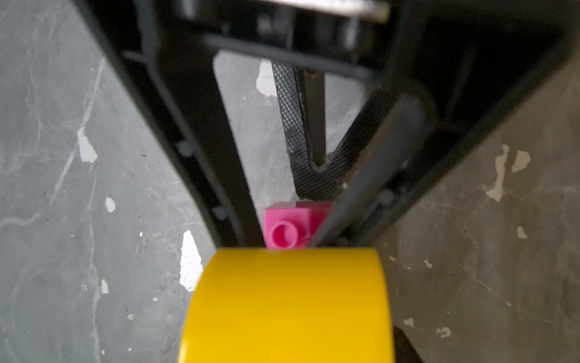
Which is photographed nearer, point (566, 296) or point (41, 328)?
point (566, 296)

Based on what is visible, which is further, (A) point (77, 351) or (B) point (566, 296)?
(A) point (77, 351)

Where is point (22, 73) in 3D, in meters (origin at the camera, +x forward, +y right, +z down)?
(0.154, -0.126, -0.048)

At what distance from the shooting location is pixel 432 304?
13.9 cm

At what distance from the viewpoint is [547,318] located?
13.4cm

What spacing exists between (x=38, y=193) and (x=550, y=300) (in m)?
0.25

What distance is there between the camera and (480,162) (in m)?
0.13

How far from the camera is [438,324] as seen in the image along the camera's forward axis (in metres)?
0.14

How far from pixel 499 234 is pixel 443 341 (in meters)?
0.05

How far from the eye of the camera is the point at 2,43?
0.507 ft

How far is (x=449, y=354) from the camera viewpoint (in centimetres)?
14.0

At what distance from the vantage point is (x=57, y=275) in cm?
16.0

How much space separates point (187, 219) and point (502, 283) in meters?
0.15

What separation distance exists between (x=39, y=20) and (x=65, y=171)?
67mm

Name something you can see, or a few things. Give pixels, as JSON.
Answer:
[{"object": "yellow top brick", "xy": [284, 346]}]

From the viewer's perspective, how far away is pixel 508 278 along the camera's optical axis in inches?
5.29

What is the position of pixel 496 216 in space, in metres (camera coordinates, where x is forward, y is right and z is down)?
(0.133, 0.094, 0.015)
